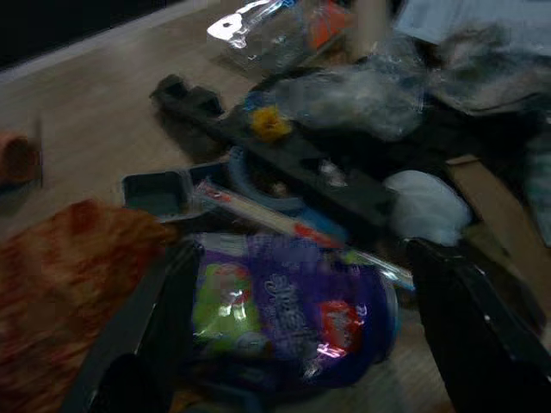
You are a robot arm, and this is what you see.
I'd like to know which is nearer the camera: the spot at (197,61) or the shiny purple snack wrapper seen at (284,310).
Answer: the shiny purple snack wrapper seen at (284,310)
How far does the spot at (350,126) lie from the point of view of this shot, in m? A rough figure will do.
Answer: 0.23 m
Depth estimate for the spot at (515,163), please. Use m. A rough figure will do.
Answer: 0.22 m
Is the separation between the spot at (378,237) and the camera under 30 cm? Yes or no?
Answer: yes
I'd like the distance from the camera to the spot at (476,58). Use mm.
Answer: 265 mm
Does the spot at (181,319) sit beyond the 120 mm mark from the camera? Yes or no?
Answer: no
